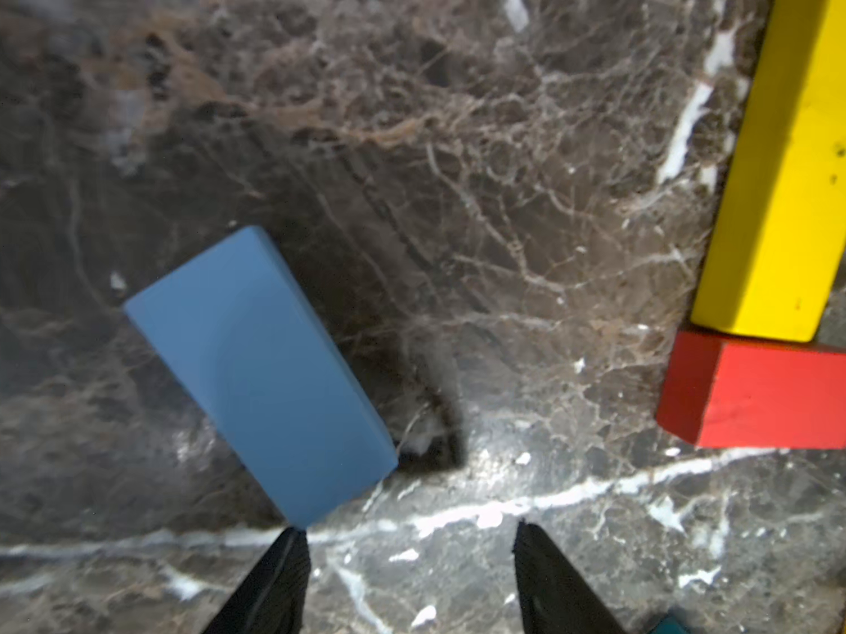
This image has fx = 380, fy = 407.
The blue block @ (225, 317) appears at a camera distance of 7.6 centimetres.
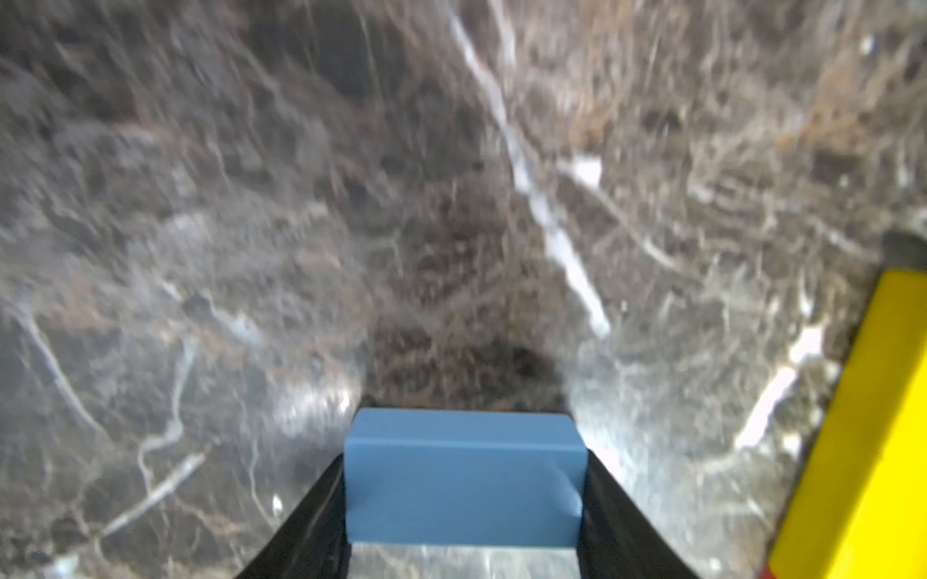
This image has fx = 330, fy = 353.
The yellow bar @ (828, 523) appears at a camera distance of 9.0 centimetres.
